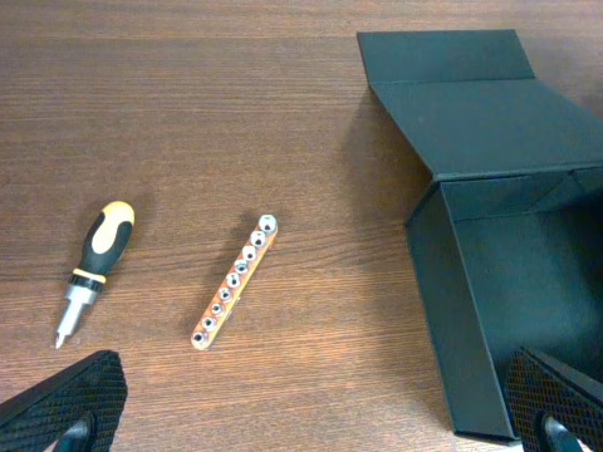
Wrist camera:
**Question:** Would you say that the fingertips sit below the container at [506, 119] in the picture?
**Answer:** Yes.

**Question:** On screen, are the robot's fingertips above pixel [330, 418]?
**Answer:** Yes.

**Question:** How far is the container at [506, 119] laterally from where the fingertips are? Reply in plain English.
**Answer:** Just about 17.8 cm to the right.

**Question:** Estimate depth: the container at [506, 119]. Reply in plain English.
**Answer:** I'd estimate 38.4 cm.

